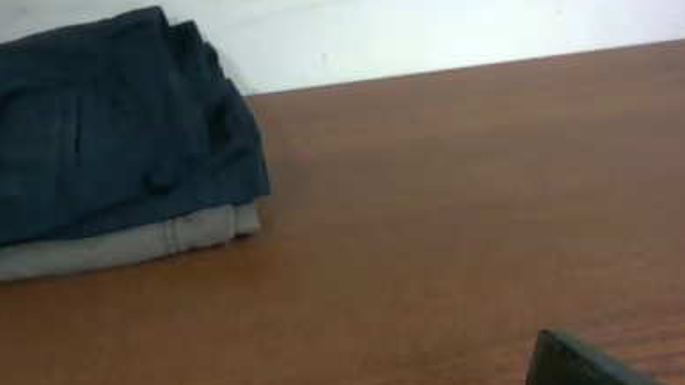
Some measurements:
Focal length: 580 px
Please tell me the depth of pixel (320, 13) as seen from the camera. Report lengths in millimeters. About 596mm from the camera.
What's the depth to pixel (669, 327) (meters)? The camera is 0.347m from pixel (669, 327).
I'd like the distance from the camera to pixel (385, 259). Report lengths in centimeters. 39.2cm, roughly.
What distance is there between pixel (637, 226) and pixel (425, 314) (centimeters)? My estimate is 17.3cm.
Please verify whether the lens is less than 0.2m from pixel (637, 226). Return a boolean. false
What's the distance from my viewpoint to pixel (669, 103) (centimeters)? Somewhere near 57.8cm.
